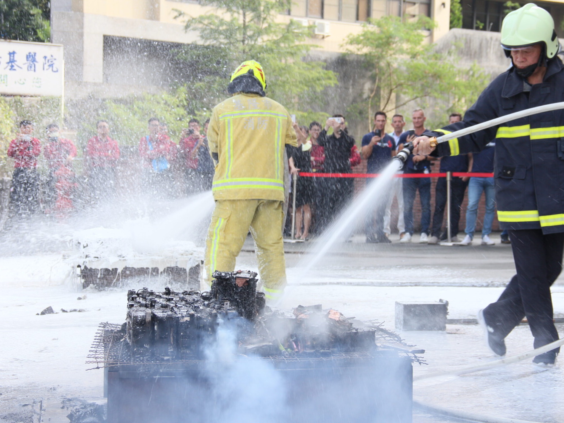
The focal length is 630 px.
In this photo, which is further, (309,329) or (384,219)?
(384,219)

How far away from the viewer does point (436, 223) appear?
1079 centimetres

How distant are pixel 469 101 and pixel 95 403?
21.2m

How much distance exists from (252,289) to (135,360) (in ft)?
2.34

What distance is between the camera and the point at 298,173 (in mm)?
10528

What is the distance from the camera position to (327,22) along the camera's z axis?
25.0 m

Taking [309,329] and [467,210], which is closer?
[309,329]

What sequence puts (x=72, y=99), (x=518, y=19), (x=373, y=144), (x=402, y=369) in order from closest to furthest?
(x=402, y=369)
(x=518, y=19)
(x=373, y=144)
(x=72, y=99)

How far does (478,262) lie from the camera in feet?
27.3

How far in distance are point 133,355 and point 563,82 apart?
8.64 feet

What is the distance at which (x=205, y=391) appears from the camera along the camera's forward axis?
98.3 inches

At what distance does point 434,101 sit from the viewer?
77.2 ft

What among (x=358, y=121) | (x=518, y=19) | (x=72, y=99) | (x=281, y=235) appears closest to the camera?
(x=518, y=19)

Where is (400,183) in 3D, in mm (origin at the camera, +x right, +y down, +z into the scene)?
(2028, -483, 10804)

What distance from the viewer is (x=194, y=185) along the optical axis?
10.3 m

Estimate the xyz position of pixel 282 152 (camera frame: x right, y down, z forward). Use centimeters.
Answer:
(0, -43, 466)

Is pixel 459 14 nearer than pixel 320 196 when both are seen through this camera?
No

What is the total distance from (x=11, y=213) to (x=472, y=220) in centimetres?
840

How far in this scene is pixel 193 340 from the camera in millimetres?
2577

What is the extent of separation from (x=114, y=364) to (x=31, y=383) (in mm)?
1131

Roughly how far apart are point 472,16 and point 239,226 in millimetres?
28930

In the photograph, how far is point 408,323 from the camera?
4.44 m

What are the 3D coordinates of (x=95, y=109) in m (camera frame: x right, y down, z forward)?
(-5.66, -3.10, 19.25)
